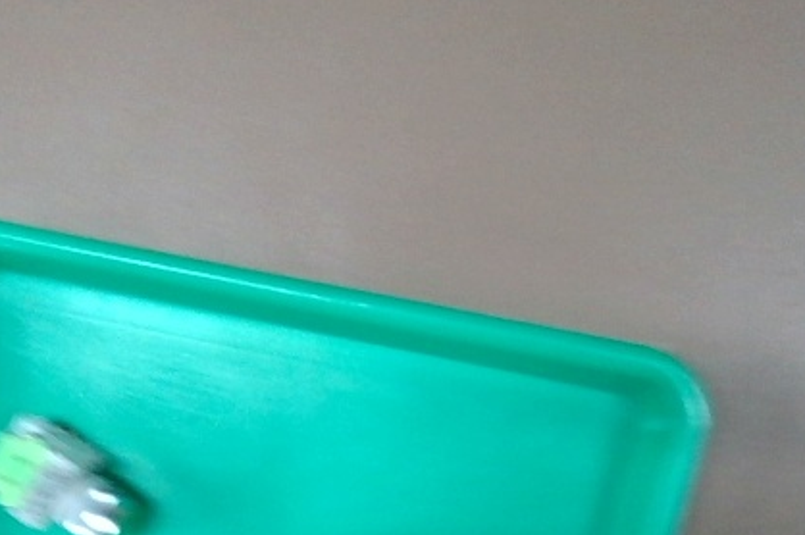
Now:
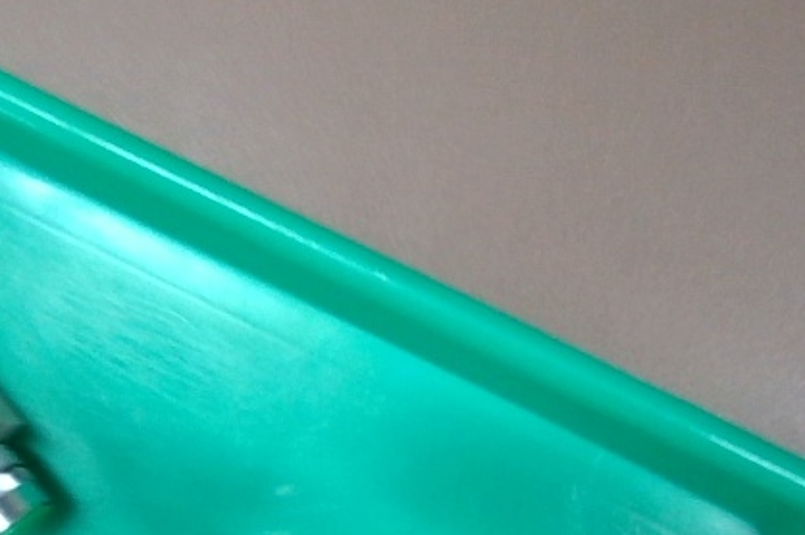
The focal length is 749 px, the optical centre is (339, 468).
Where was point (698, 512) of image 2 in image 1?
[577, 397]
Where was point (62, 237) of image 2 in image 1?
[99, 323]
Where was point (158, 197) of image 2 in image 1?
[156, 281]
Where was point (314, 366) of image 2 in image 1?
[289, 365]
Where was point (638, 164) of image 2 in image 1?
[469, 171]
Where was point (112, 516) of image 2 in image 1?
[180, 504]
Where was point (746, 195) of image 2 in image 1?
[548, 172]
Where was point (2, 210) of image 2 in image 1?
[55, 316]
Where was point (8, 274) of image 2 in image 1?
[69, 357]
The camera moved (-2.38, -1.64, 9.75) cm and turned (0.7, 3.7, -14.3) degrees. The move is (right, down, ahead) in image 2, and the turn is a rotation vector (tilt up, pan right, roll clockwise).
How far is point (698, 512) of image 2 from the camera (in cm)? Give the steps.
Match in image 1: (577, 397)
Lens distortion: small
Corrected for the turn = (577, 397) rotated by (-0.7, -3.7, 14.3) degrees = (534, 461)
Shift in x = 534 - 698 = -164 px
Pixels from centre = 534 - 339 = 195 px
Depth = (focal length × move right - pixels from centre × move ahead) / shift = (749 × (-2.38) - 195 × 9.75) / (-164) = (-1782.62 - 1901.25) / (-164) = -3683.87 / (-164) = 22.5 cm
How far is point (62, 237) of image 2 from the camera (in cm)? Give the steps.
Match in image 1: (99, 323)
Lens distortion: small
Corrected for the turn = (99, 323) rotated by (-0.7, -3.7, 14.3) degrees = (89, 268)
Shift in y = 268 - 237 = 31 px
Pixels from centre = 268 - 468 = -200 px
Depth = (focal length × move down - pixels from centre × move ahead) / shift = (749 × (-1.64) - (-200) × 9.75) / 31 = (-1228.36 - (-1950)) / 31 = 721.64 / 31 = 23.3 cm
